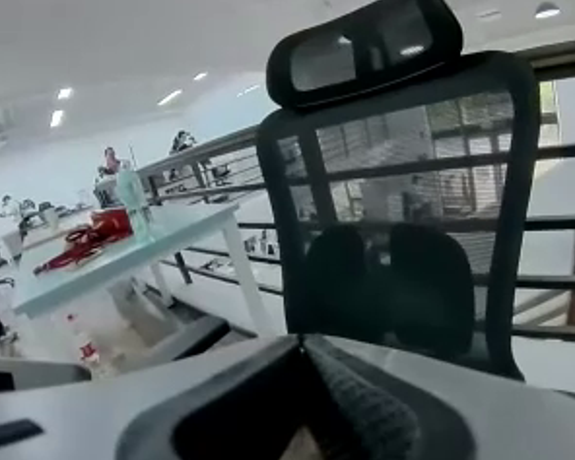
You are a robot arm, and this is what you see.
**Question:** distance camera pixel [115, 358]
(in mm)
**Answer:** 1595 millimeters.

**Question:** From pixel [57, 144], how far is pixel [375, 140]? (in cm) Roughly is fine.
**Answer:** 541 centimeters.

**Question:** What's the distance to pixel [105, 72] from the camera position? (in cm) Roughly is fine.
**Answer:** 291 centimeters.

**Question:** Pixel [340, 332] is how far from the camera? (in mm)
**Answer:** 559 millimeters.

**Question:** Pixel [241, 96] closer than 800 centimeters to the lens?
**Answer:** Yes.

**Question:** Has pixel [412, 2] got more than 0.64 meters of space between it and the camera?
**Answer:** No.

